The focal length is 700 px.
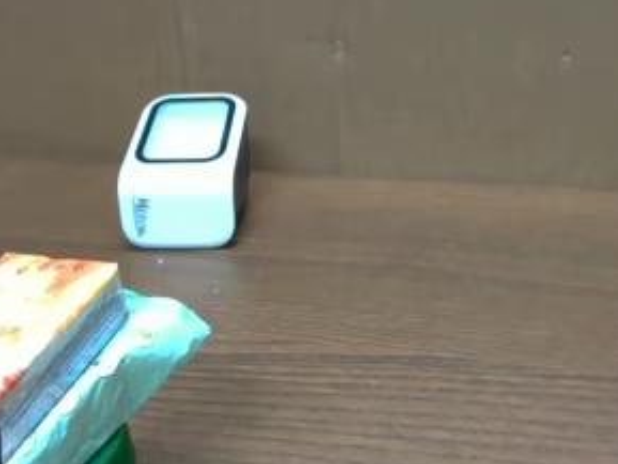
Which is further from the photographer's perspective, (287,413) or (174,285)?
(174,285)

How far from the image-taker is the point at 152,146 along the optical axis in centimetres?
54.7

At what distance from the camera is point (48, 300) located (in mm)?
240

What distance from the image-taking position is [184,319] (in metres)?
0.271

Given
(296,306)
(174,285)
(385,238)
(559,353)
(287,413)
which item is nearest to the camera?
(287,413)

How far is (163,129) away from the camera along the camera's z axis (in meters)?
0.561

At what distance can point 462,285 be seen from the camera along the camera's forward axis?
0.473 metres

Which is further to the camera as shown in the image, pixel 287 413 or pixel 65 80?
pixel 65 80

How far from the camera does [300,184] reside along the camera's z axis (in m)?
0.646

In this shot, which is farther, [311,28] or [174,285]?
[311,28]

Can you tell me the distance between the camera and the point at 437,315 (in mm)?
444

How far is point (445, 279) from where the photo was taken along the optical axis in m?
0.483

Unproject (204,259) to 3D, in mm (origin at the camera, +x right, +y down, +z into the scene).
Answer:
(-78, 20, 527)

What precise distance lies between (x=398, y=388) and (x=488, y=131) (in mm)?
294

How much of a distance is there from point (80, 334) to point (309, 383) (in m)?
0.182

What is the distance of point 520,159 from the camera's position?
0.601 m

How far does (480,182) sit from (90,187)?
1.202 feet

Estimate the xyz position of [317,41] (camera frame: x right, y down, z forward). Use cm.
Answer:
(0.8, -16.8, 60.5)

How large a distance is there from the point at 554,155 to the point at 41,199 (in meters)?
0.466

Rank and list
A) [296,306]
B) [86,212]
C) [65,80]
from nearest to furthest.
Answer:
1. [296,306]
2. [86,212]
3. [65,80]

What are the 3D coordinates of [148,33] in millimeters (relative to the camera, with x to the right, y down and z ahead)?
(-150, -187, 649)

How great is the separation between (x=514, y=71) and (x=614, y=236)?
0.518ft

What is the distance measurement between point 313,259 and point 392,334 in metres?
0.111
